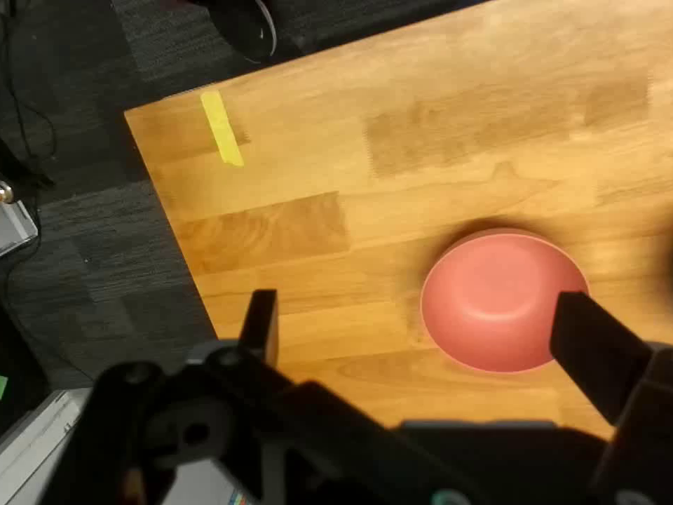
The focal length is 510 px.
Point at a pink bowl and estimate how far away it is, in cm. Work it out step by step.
Pixel: (499, 278)
Endpoints: (465, 365), (533, 234)
Apparent size = √((533 − 465)² + (365 − 234)²) = 148 px
Physical size ≈ 16.7 cm
Distance from the camera = focal length × physical size ÷ apparent size = 510 × 16.7 ÷ 148 = 57.5 cm
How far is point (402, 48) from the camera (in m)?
0.52
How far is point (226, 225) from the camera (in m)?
0.65
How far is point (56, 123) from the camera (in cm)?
158.5
